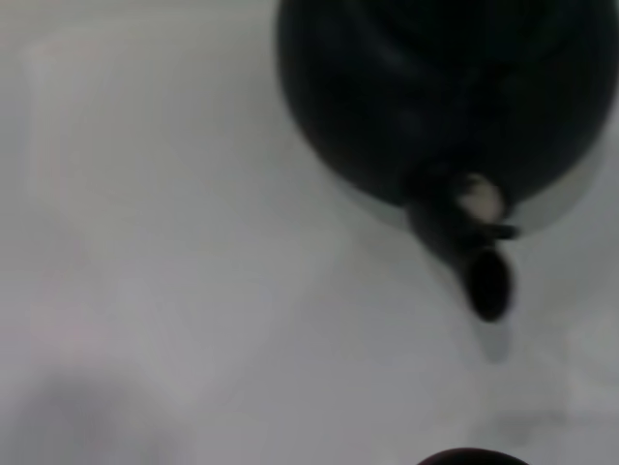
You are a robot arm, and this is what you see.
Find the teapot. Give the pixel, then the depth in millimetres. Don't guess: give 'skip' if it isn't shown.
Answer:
(435, 87), 175 mm
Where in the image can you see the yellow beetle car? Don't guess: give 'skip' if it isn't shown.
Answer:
skip
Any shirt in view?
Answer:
no
